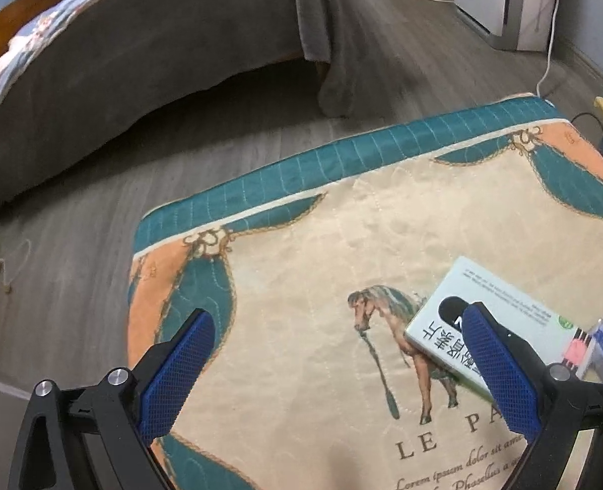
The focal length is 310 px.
How far from the camera would you say the flat white box located at (516,313) is? Tell me briefly.
Around 16.6 cm.

Tell me the distance from the camera to the spot at pixel (507,66). Tell me briefly.
It's roughly 66.0 cm from the lens.

Can you tell how far the spot at pixel (373,138) is from the camera? Tell me briefly.
Approximately 28.0 cm.

Give me the depth of the spot at pixel (115,73). Tell me briefly.
Estimated at 60.5 cm.

Please compute the straight-line distance between the spot at pixel (388,194) and the spot at pixel (88,295). Tell me briefly.
Looks like 71.4 cm.

Roughly how far is the flat white box located at (516,313) from the spot at pixel (373,138) in the actual scene? Tell me briefly.
20.2 cm

In this picture, how far from the camera is the spot at pixel (88,295)? Tell me briefly.
Somewhere near 61.5 cm.

Quick sanity check: the spot at pixel (358,351) more than 9 cm out from the camera? Write 1 for yes and 0 for no.
1

